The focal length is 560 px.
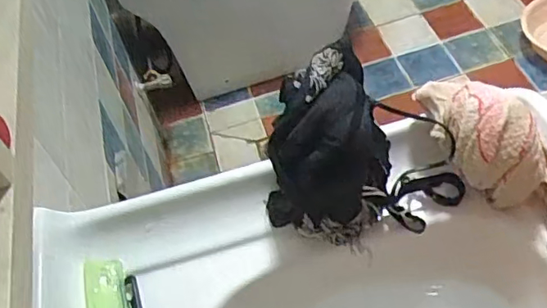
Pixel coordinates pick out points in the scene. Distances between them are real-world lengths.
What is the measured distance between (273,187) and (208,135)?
112.5cm

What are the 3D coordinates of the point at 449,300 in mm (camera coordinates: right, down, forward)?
(151, 125, 482)

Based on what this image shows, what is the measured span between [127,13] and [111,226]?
939mm

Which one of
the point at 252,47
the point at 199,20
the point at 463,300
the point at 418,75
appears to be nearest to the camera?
the point at 463,300

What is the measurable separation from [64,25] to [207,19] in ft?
2.095

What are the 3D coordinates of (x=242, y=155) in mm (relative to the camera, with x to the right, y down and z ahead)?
(-85, 3, 1559)

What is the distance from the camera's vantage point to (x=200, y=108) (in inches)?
65.50

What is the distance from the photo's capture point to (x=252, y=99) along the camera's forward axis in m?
1.661

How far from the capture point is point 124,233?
1.610 ft

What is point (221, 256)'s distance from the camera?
48.6 centimetres

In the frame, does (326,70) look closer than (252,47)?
Yes

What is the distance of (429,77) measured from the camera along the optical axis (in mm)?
1827

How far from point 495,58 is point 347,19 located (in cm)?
46.3

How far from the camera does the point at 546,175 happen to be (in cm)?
44.8

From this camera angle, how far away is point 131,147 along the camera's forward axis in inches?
41.69

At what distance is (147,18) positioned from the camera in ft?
4.459

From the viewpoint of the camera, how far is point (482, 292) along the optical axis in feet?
1.570

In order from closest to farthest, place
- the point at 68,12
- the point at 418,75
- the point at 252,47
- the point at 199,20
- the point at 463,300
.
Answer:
the point at 463,300 < the point at 68,12 < the point at 199,20 < the point at 252,47 < the point at 418,75

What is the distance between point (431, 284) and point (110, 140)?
598 millimetres

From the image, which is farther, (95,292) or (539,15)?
(539,15)

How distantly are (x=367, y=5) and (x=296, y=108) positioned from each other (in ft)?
4.584

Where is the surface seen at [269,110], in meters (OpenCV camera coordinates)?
(-0.011, -0.125, 1.616)

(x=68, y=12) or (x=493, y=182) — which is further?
(x=68, y=12)
